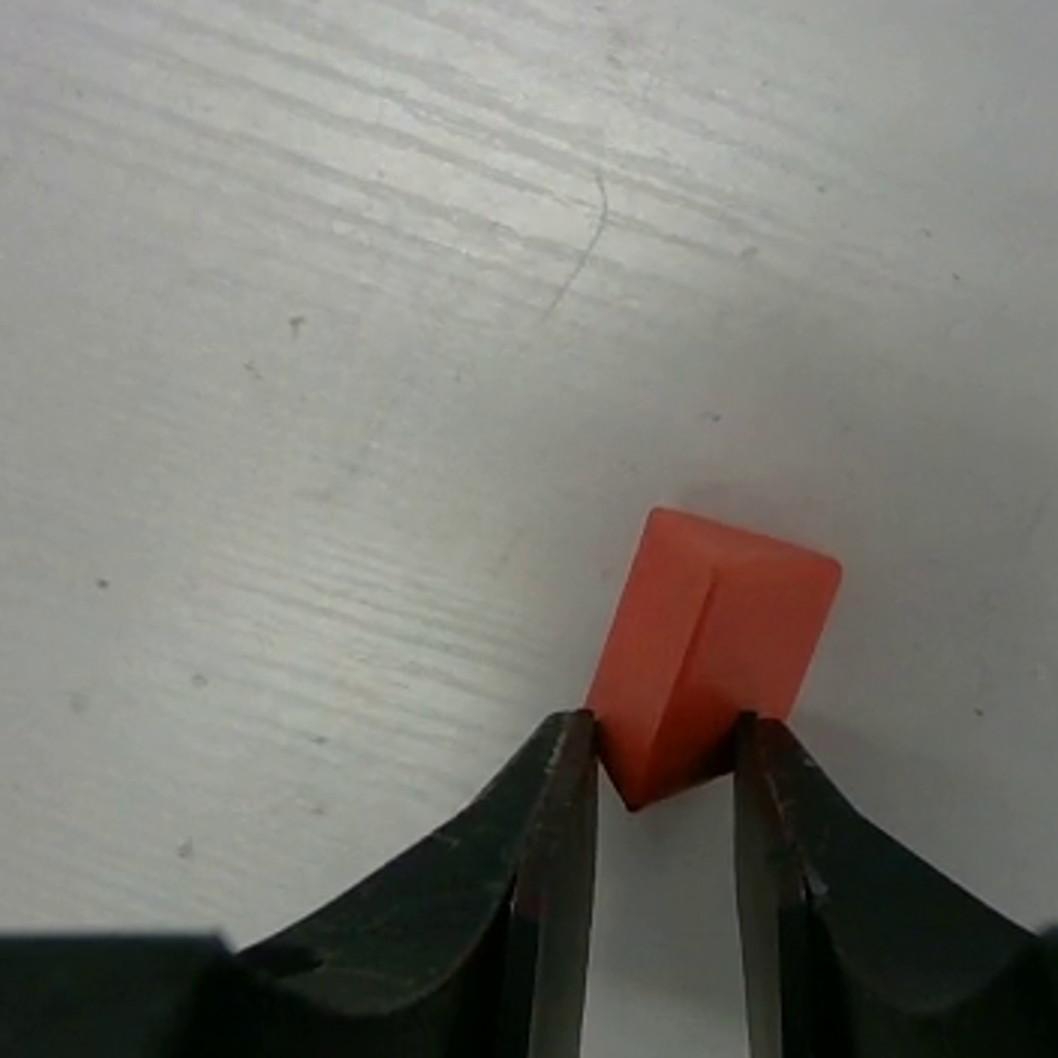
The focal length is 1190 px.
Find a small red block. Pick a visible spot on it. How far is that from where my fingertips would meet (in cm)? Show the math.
Where the fingertips would meet: at (663, 744), depth ≈ 14.9 cm
Small red block: at (722, 605), depth ≈ 13.6 cm
Ahead = object depth - fingertip depth = 13.6 - 14.9 = -1.3 cm
Right of the fingertips ≈ 0.7 cm
Down from the fingertips ≈ -1.8 cm
Total distance = sqrt(ahead^2 + right^2 + down^2) = sqrt((-1.3)^2 + 0.7^2 + (-1.8)^2) = 2.3 cm
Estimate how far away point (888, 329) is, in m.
0.151
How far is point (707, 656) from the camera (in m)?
0.138
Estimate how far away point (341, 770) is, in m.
0.161
